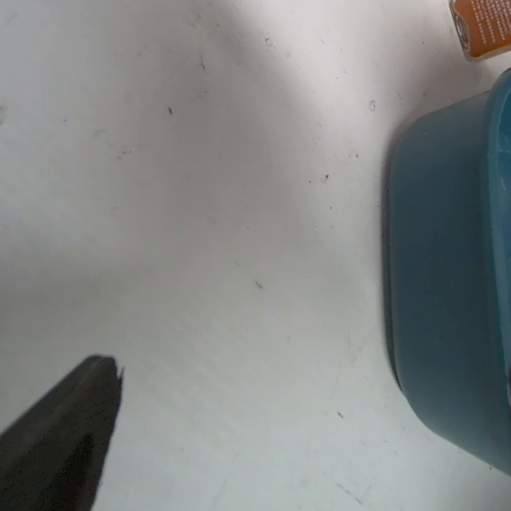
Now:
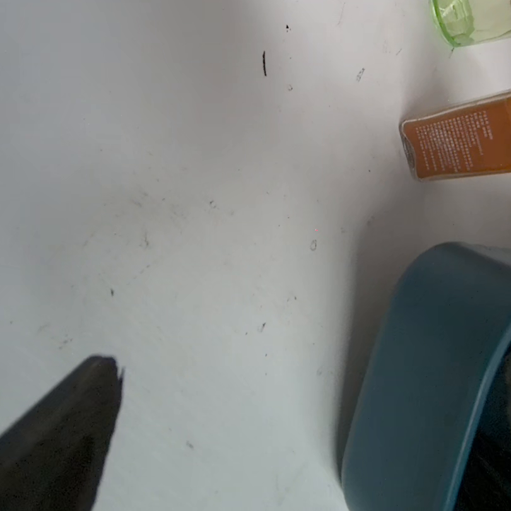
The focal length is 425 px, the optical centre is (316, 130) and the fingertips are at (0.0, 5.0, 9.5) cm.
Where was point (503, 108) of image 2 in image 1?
out of view
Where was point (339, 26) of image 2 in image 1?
out of view
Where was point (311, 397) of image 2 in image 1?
[376, 261]
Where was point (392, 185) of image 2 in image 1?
[446, 61]
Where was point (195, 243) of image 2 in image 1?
[253, 78]
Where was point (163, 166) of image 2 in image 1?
out of view
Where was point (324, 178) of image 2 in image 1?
[378, 40]
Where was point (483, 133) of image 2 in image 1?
out of view
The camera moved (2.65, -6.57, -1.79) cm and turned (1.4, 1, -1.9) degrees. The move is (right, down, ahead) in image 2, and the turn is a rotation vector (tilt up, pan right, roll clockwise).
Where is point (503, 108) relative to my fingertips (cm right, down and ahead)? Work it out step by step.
In image 1: out of view, so can't triangulate
Estimated depth ≈ 24.2 cm
Right of the camera = (x - centre x) * depth / focal length = (503 - 316) * 24.2 / 425 = 10.6 cm
Down from the camera = (y - centre y) * depth / focal length = (108 - 130) * 24.2 / 425 = -1.3 cm
From the fingertips = (right, down, depth) - fingertips = (10.6, -1.3, 24.2) - (0.0, 5.0, 9.5) = (10.6, -6.3, 14.7) cm
Between the fingers? no
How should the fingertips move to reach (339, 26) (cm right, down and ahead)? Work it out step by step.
In image 1: out of view, so can't triangulate
Estimated depth ≈ 28.0 cm
Right of the camera ≈ 1.5 cm
Down from the camera ≈ -6.4 cm
From the fingertips = (right, down, depth) - fingertips = (1.5, -6.4, 28.0) - (0.0, 5.0, 9.5) = (1.5, -11.4, 18.5) cm
Between the fingers? no
